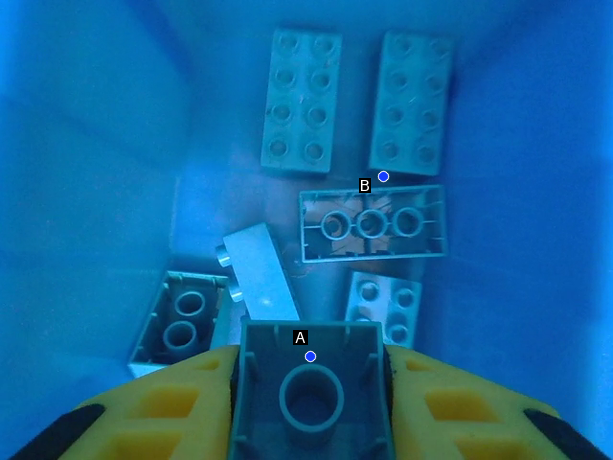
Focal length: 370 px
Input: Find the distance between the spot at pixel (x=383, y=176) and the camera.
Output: 17.9 centimetres
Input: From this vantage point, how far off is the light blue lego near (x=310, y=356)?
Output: 8.2 centimetres
